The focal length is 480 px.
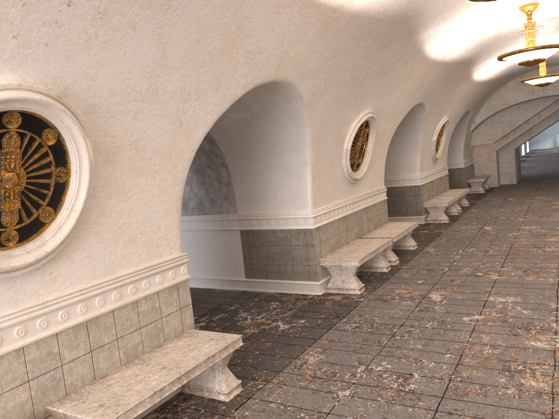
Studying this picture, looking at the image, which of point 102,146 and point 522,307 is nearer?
point 102,146

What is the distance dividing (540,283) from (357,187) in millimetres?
3195

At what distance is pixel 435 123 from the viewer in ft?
40.7

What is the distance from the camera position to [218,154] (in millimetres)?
7347

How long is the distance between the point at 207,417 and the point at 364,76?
5064 mm

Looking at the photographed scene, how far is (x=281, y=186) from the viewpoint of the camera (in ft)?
23.2

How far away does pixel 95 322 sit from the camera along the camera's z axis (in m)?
3.71

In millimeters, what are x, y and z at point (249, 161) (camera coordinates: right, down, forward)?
(-448, -715, 7161)

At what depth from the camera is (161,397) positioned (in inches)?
136

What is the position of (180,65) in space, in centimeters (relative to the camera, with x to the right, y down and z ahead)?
(-79, -116, 388)

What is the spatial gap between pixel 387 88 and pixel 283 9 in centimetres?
411

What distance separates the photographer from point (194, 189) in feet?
25.9

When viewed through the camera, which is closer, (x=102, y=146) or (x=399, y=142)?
(x=102, y=146)

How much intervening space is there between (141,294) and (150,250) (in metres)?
0.39

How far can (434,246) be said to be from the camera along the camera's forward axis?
30.8 ft

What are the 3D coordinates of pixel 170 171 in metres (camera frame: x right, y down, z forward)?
(-0.97, -0.34, 4.30)

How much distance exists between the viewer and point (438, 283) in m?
6.91

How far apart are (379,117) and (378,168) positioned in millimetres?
1138

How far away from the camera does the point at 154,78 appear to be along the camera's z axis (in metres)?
3.72

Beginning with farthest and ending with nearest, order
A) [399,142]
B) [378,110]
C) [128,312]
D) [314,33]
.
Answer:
[399,142], [378,110], [314,33], [128,312]

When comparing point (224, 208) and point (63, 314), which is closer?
point (63, 314)

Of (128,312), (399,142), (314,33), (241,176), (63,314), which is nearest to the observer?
(63,314)

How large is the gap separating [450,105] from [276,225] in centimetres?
779
